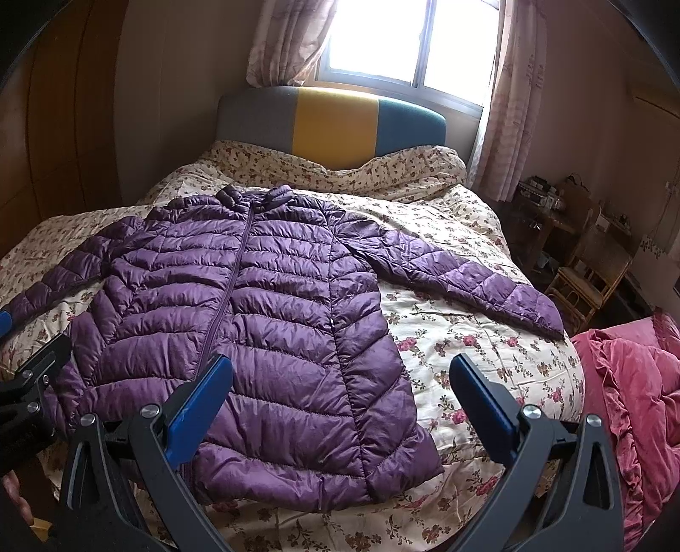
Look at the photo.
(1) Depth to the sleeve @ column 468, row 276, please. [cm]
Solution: 44.3cm.
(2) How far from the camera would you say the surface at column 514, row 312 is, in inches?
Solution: 15.0in.
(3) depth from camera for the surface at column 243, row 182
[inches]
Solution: 40.8in.
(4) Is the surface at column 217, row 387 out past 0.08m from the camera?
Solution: Yes.
